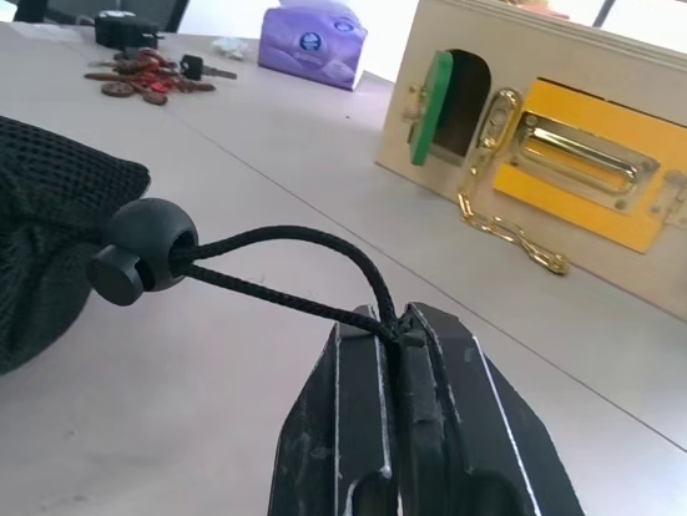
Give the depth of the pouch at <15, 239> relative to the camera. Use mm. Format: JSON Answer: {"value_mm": 129}
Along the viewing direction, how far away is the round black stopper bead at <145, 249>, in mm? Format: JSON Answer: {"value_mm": 99}
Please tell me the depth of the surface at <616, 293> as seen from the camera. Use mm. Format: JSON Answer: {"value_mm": 318}
